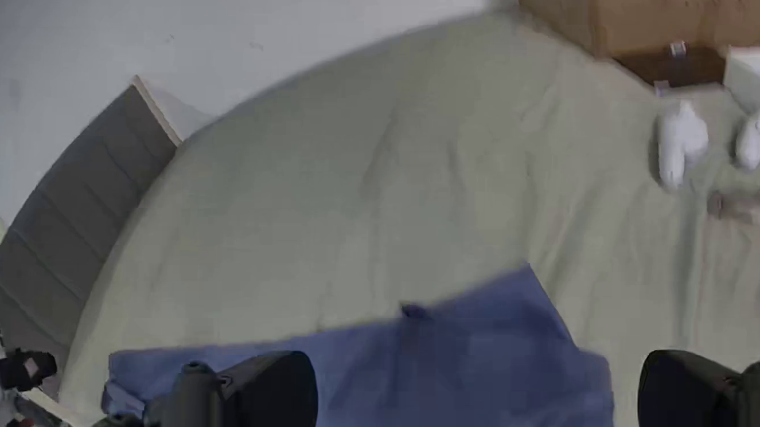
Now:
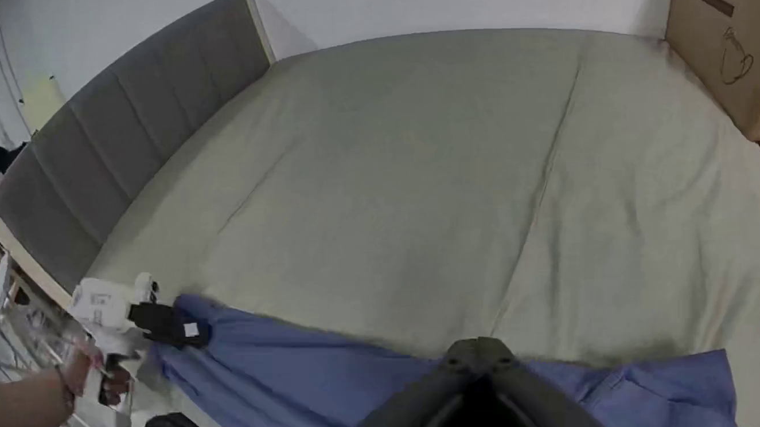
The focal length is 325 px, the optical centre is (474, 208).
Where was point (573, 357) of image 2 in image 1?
[393, 317]
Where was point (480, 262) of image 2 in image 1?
[316, 255]
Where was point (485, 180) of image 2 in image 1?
[325, 185]
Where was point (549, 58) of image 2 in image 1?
[398, 59]
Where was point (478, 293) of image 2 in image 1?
[314, 282]
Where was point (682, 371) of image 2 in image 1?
[487, 303]
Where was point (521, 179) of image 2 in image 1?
[354, 173]
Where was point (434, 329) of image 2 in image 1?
[282, 323]
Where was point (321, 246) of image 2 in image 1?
[209, 284]
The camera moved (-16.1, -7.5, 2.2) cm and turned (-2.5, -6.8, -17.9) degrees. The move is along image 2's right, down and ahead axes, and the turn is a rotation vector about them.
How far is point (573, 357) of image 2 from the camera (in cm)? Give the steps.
Match in image 1: (393, 317)
Lens distortion: too large to triangulate
Depth ≈ 28.0 cm
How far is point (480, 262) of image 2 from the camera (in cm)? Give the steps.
Match in image 1: (316, 255)
Lens distortion: too large to triangulate
Depth ≈ 36.5 cm
